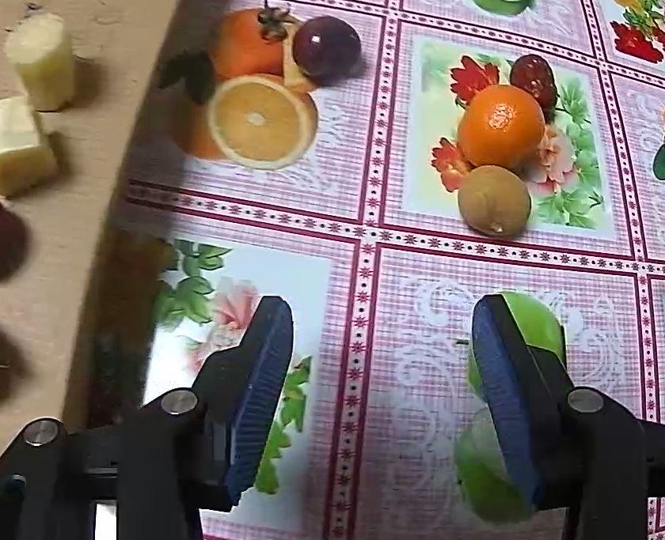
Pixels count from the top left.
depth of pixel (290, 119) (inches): 7.7
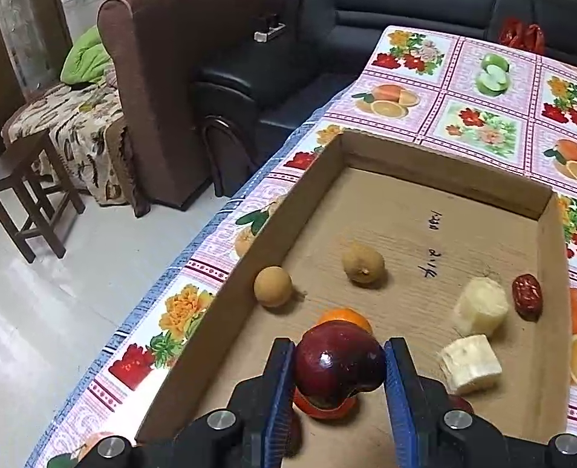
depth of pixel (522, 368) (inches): 7.6
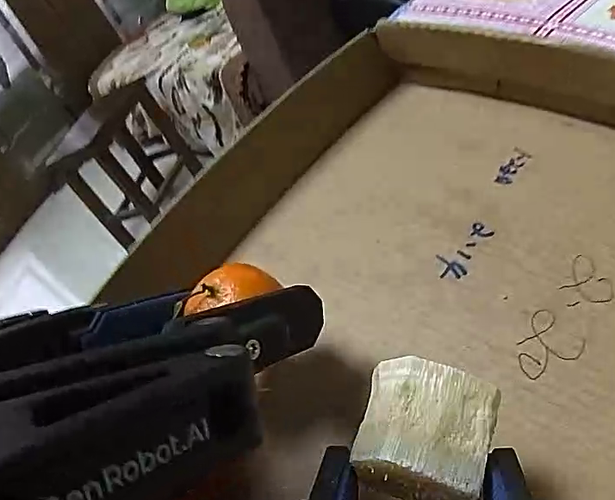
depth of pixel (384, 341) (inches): 7.0
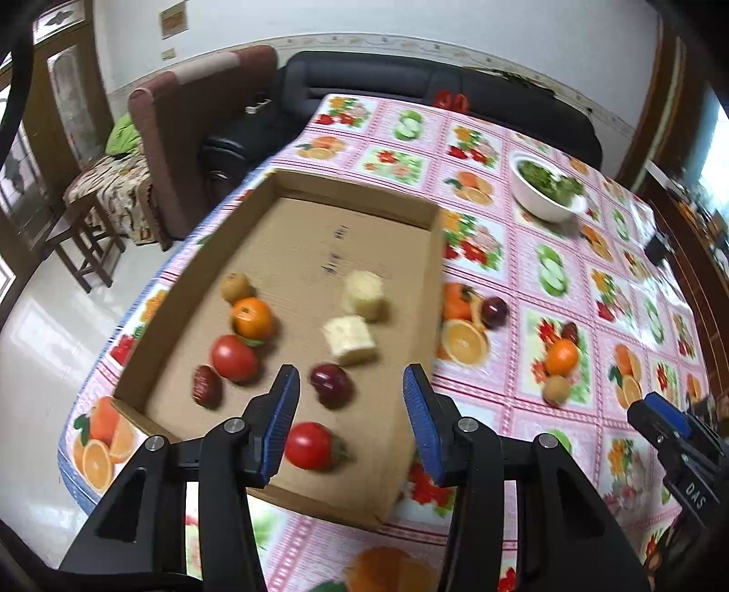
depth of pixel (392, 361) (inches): 8.5
